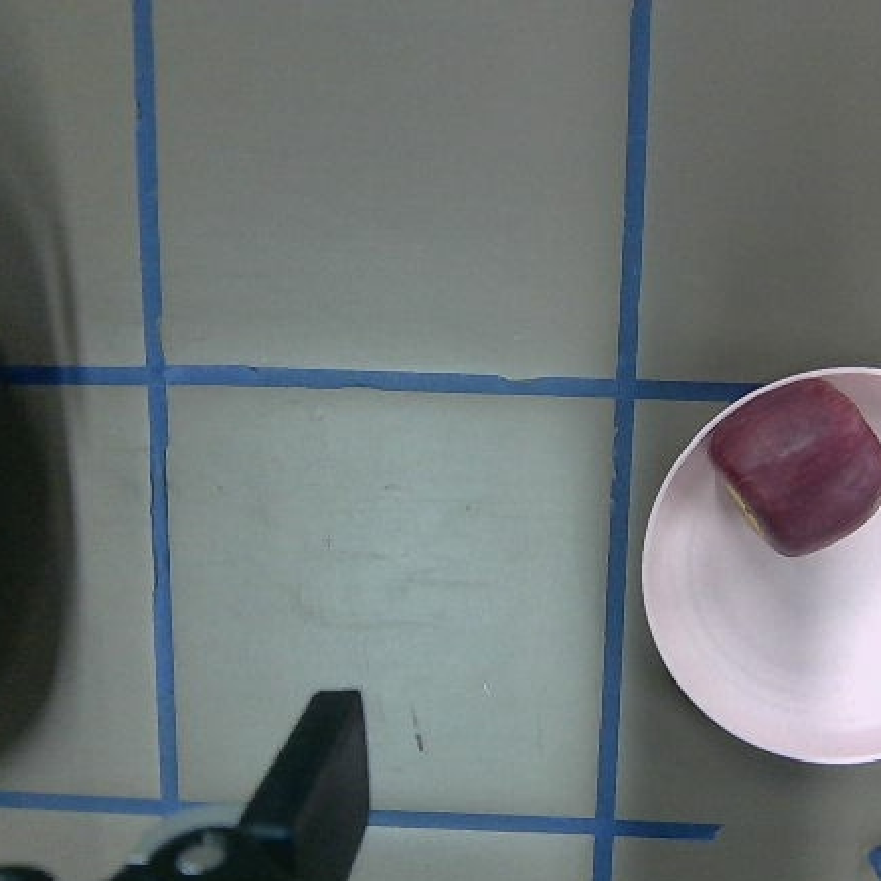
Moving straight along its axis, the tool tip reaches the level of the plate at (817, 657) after 31.5 centimetres.
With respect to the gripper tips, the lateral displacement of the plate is 10.4 centimetres right.
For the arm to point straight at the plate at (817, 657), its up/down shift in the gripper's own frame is 11.8 centimetres down.
